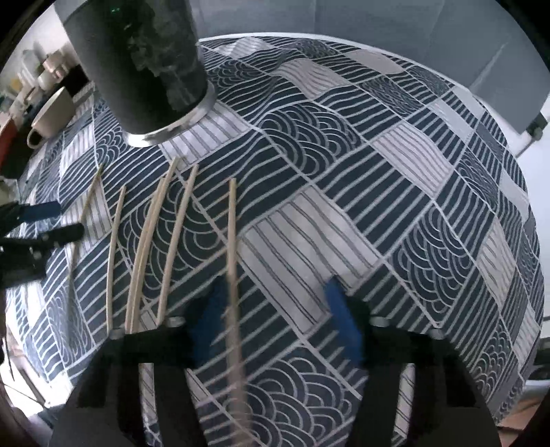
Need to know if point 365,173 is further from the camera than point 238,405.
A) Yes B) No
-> A
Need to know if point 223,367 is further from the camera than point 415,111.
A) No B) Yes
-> A
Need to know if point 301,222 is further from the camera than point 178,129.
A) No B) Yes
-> A
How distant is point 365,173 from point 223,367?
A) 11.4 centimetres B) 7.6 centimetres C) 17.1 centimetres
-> C
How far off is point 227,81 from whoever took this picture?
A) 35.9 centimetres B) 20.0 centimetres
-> B
